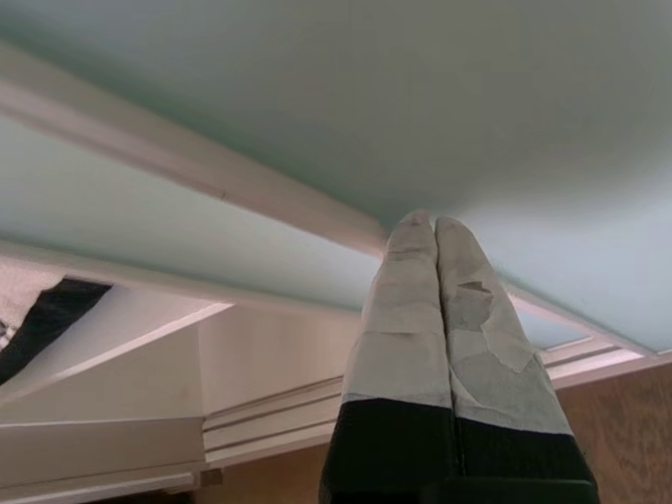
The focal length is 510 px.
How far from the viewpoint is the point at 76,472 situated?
861mm

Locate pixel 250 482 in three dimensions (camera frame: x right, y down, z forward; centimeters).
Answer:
(-17.4, 47.4, 105.8)

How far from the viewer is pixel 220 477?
1.101 meters

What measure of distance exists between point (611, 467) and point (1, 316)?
2.541ft

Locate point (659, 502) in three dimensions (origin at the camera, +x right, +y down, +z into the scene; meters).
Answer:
(0.448, 0.347, 0.660)

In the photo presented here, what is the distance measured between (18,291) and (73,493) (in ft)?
1.857

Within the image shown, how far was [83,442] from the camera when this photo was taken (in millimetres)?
887

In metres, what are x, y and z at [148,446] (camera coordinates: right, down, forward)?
(-0.345, 0.360, 0.972)

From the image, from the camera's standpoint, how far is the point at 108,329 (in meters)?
0.539

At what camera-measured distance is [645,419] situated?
69.5 centimetres

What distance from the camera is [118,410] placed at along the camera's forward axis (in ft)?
3.061

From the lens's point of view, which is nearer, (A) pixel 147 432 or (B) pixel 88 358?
(B) pixel 88 358

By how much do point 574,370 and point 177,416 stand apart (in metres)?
0.739

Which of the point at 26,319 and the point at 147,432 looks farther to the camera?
the point at 147,432

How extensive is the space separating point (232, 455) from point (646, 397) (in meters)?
0.747

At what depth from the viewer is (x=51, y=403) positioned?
0.850 meters

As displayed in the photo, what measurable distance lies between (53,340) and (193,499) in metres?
0.727

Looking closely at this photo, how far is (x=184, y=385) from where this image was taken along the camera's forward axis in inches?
41.38

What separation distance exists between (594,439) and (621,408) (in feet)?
0.200

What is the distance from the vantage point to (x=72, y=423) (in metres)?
0.885
